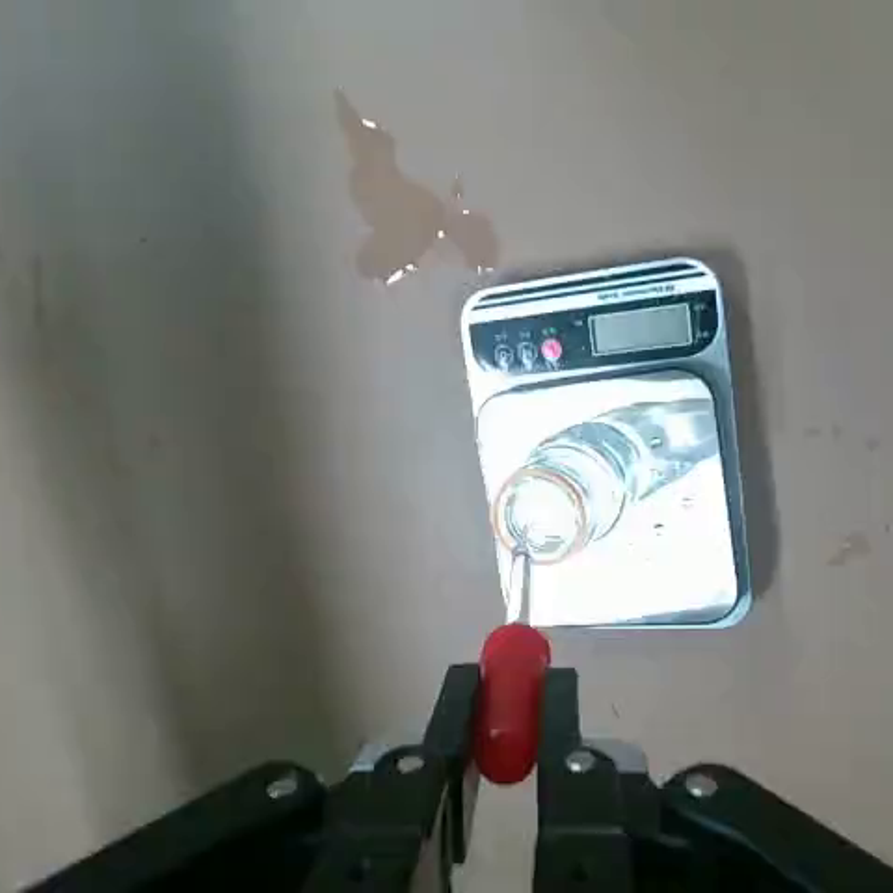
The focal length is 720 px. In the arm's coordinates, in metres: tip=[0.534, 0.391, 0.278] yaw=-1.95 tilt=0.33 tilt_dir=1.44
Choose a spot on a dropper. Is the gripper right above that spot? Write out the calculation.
Dropper: at (510, 717)
Where the gripper would land: (683, 467)
Error right in the image ≈ 0.007 m, ignoring height (the point only appears left of the landing spot because of the viewpoint)
Error up in the image ≈ 0.008 m, ignoring height (the point only appears below the landing spot because of the viewpoint)
Image right, in the arm's axes = (cos(yaw), sin(yaw)) = (cos(-1.95), sin(-1.95)) = (-0.370, -0.929)
Image up, in the arm's axes = (-sin(yaw), cos(yaw)) = (0.929, -0.370)
Move = error right × image right + error up × image up = 0.007 × (-0.370, -0.929) + 0.008 × (0.929, -0.370) = (0.005, -0.009) m
Target = tip + move = (0.534, 0.391) + (0.005, -0.009) = (0.539, 0.382) m
Length of the move = √(0.005² + (-0.009)²) = 0.010 m
Lined up (within 0.02 m)? 0.010 < 0.02, so yes
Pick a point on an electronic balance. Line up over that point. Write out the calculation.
Electronic balance: at (674, 577)
Where the gripper would land: (683, 467)
Error right in the image ≈ -0.004 m
Error up in the image ≈ -0.063 m
Image right, in the arm's axes = (cos(yaw), sin(yaw)) = (cos(-1.95), sin(-1.95)) = (-0.370, -0.929)
Image up, in the arm's axes = (-sin(yaw), cos(yaw)) = (0.929, -0.370)
Move = error right × image right + error up × image up = -0.004 × (-0.370, -0.929) + (-0.063) × (0.929, -0.370) = (-0.057, 0.027) m
Target = tip + move = (0.534, 0.391) + (-0.057, 0.027) = (0.477, 0.418) m
Length of the move = √((-0.057)² + 0.027²) = 0.063 m
Lined up already (within 0.02 m)? 0.063 ≥ 0.02, so no
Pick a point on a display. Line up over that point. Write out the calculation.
Display: at (640, 332)
Where the gripper would land: (683, 467)
Error right in the image ≈ -0.026 m
Error up in the image ≈ 0.070 m
Image right, in the arm's axes = (cos(yaw), sin(yaw)) = (cos(-1.95), sin(-1.95)) = (-0.370, -0.929)
Image up, in the arm's axes = (-sin(yaw), cos(yaw)) = (0.929, -0.370)
Move = error right × image right + error up × image up = -0.026 × (-0.370, -0.929) + 0.070 × (0.929, -0.370) = (0.075, -0.002) m
Target = tip + move = (0.534, 0.391) + (0.075, -0.002) = (0.609, 0.389) m
Length of the move = √(0.075² + (-0.002)²) = 0.075 m
Lined up already (within 0.02 m)? 0.075 ≥ 0.02, so no
